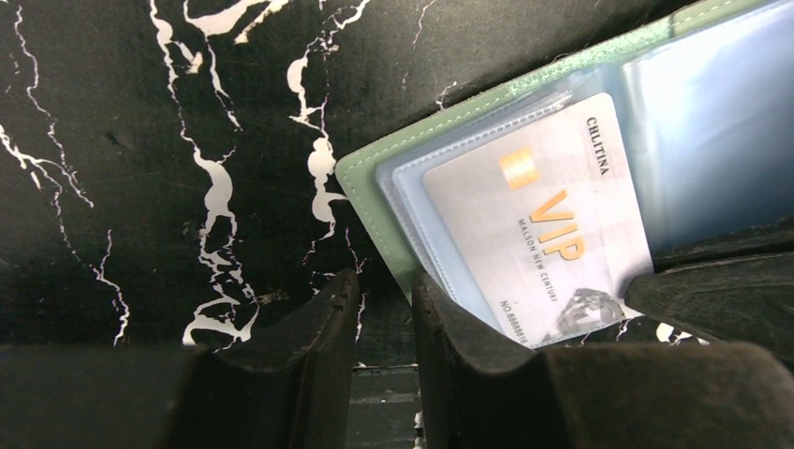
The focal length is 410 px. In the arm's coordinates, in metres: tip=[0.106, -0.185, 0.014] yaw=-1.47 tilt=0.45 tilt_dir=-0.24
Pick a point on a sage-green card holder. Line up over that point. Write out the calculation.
Sage-green card holder: at (357, 167)
Going straight down, the gripper lands at: (382, 273)
Offset right in the image ≈ -0.009 m
Offset up in the image ≈ 0.042 m
Image right, in the arm's axes = (cos(yaw), sin(yaw)) = (cos(-1.47), sin(-1.47)) = (0.101, -0.995)
Image up, in the arm's axes = (-sin(yaw), cos(yaw)) = (0.995, 0.101)
Move = offset right × image right + offset up × image up = -0.009 × (0.101, -0.995) + 0.042 × (0.995, 0.101) = (0.041, 0.013) m
Target = tip + move = (0.106, -0.185) + (0.041, 0.013) = (0.147, -0.172) m
Length of the move = √(0.041² + 0.013²) = 0.043 m
Lined up to begin with (within 0.02 m)? 0.043 ≥ 0.02, so no
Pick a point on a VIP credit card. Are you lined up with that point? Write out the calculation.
VIP credit card: at (533, 196)
Going straight down, the gripper lands at: (382, 273)
Offset right in the image ≈ 0.042 m
Offset up in the image ≈ 0.037 m
Image right, in the arm's axes = (cos(yaw), sin(yaw)) = (cos(-1.47), sin(-1.47)) = (0.101, -0.995)
Image up, in the arm's axes = (-sin(yaw), cos(yaw)) = (0.995, 0.101)
Move = offset right × image right + offset up × image up = 0.042 × (0.101, -0.995) + 0.037 × (0.995, 0.101) = (0.041, -0.038) m
Target = tip + move = (0.106, -0.185) + (0.041, -0.038) = (0.147, -0.223) m
Length of the move = √(0.041² + (-0.038)²) = 0.056 m
Lined up (within 0.02 m)? 0.056 ≥ 0.02, so no
